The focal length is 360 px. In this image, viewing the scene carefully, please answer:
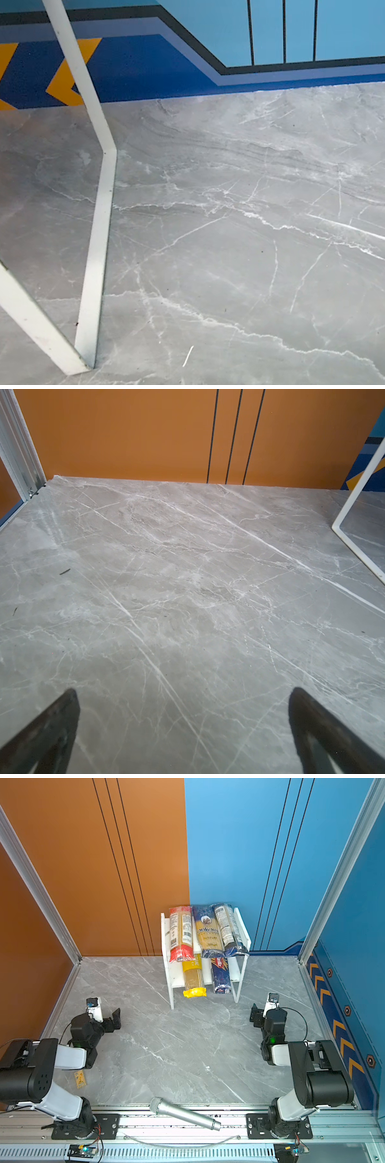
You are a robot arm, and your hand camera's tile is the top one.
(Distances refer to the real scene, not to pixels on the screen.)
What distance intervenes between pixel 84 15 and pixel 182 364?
0.353 m

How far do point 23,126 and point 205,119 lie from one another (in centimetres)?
18.0

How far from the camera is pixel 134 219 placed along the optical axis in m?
0.291

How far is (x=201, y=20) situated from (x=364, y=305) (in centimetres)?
33.1

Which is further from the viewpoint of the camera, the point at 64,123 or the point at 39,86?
the point at 39,86

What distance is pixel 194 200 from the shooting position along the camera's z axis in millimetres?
296

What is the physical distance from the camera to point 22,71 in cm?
46.6

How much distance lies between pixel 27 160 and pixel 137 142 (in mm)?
94

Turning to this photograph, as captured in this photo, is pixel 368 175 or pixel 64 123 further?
pixel 64 123

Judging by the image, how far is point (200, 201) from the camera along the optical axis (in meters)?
0.294

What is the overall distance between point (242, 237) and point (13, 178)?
0.209 metres

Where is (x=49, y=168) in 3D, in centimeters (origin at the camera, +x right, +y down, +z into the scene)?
(-11.7, -1.7, 36.2)

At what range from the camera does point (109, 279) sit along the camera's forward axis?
0.253 metres

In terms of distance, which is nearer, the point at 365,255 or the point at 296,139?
the point at 365,255

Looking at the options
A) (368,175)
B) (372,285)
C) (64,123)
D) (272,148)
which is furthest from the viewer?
(64,123)

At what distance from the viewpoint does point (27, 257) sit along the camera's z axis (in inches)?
11.12

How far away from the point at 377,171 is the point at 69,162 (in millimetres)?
271

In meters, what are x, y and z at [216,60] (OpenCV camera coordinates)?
(0.032, -0.140, 0.436)

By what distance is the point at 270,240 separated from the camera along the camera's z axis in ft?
0.820

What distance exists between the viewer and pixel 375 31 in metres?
0.395

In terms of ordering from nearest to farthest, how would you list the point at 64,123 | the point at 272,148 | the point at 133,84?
the point at 272,148 < the point at 64,123 < the point at 133,84

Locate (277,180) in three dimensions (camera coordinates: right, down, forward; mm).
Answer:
(72, -10, 296)

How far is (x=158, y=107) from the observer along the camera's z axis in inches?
16.46
